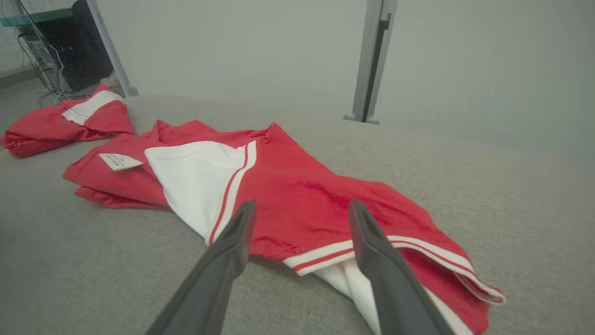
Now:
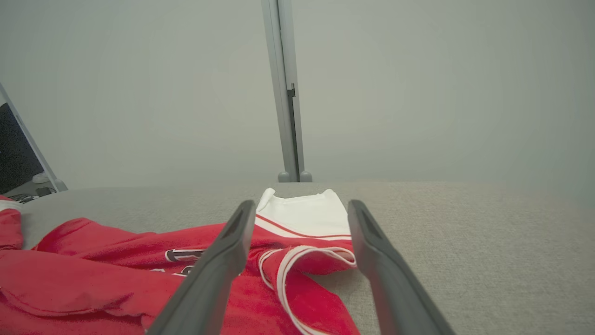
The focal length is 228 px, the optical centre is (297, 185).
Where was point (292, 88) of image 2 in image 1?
[386, 19]
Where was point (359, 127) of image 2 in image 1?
[449, 78]
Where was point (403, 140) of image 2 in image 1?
[494, 103]
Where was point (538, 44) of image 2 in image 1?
out of view
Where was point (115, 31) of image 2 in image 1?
out of view
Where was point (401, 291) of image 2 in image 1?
on the gripper
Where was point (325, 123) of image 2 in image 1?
[412, 67]
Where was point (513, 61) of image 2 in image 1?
out of view
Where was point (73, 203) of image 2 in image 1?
[165, 106]
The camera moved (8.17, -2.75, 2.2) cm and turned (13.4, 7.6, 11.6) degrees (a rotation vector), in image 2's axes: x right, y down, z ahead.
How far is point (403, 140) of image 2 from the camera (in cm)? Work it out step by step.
Same point in image 1: (494, 103)
Lens distortion: too large to triangulate
Depth by eye ~ 64.4 cm
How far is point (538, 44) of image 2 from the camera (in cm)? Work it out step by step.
Same point in image 1: out of view, so can't triangulate
Depth by eye ~ 49.0 cm
